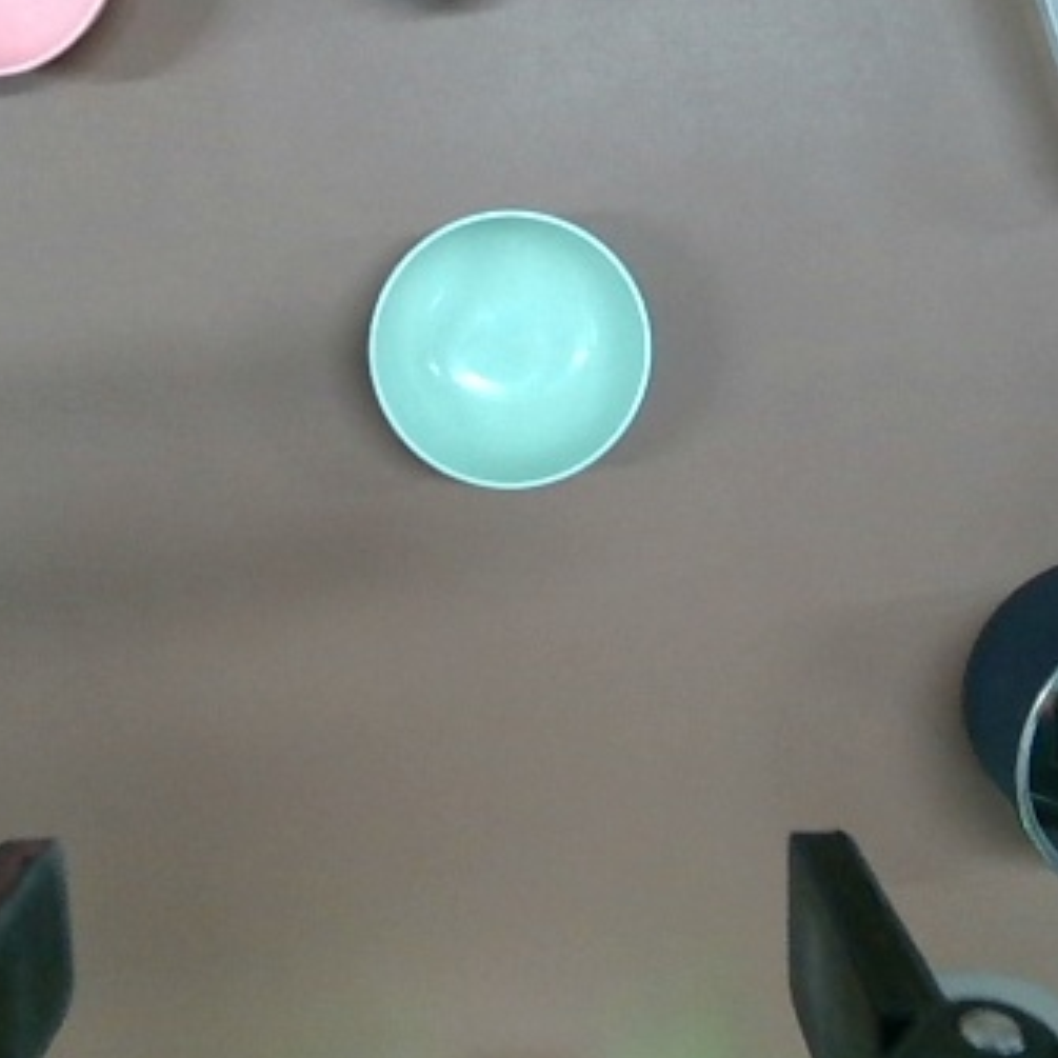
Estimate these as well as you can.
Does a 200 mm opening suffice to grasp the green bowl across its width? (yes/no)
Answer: yes
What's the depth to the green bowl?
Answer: From the viewpoint of this photo, the green bowl is 623 mm away.
